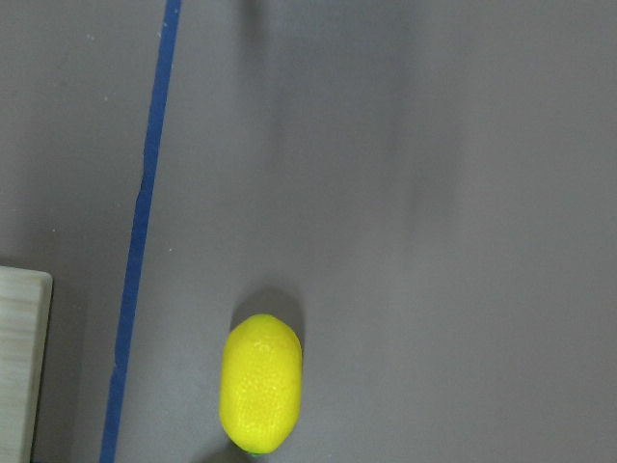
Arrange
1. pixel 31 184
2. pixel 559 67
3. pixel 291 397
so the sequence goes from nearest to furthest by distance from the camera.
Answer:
pixel 291 397 < pixel 31 184 < pixel 559 67

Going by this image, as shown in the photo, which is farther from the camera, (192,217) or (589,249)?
(589,249)

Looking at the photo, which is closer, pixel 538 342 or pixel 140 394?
pixel 140 394

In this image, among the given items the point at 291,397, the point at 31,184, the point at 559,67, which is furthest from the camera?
the point at 559,67

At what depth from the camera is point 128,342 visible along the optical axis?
0.301 meters

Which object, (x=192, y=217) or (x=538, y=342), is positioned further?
(x=538, y=342)

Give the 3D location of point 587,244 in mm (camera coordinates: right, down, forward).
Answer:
(203, 11, 326)

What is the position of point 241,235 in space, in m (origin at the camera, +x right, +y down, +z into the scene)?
(-0.047, 0.004, 0.306)

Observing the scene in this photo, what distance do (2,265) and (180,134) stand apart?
0.146 meters

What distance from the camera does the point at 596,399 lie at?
1.080 feet

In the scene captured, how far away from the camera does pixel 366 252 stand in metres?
0.313

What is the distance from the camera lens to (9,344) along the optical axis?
0.930ft

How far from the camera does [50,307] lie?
297mm

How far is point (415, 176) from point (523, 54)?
0.386ft

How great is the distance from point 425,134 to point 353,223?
8.1 centimetres

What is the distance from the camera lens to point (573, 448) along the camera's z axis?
0.329 m

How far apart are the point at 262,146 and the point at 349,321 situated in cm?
13.6

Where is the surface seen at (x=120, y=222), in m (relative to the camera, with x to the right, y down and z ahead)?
(-0.127, -0.005, 0.299)

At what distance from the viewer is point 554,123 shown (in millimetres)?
321

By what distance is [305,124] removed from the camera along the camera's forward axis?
0.307 meters

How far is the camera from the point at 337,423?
31.4 centimetres

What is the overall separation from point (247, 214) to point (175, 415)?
0.146m

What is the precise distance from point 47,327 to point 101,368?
0.045m
